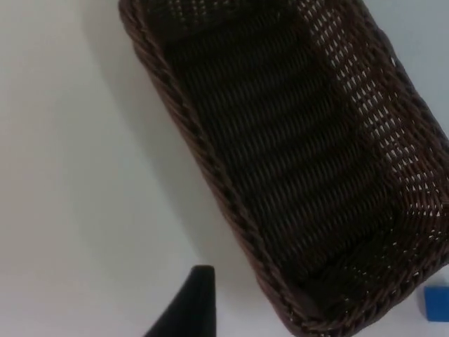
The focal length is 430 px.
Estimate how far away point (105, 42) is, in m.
0.36
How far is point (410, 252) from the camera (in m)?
0.33
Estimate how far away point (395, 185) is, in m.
0.38
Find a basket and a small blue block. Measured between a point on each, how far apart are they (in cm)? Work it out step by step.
Basket: at (318, 147), depth ≈ 38.0 cm
Small blue block: at (436, 295), depth ≈ 37.5 cm
Gap in the image plane ≈ 16.2 cm
Depth gap = 38.0 - 37.5 = 0.5 cm
Total distance = sqrt(gap in the image plane^2 + depth gap^2) = sqrt(16.2^2 + 0.5^2) = 16.2 cm
